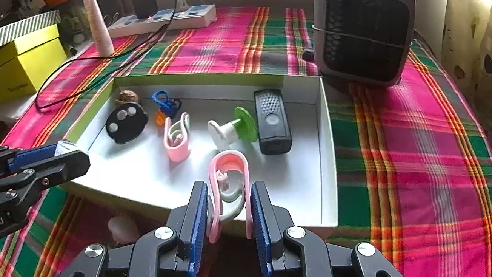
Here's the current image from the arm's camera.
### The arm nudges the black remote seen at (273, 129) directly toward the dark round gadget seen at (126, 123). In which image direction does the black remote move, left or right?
left

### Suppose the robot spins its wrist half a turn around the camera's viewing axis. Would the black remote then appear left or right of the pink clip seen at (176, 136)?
left

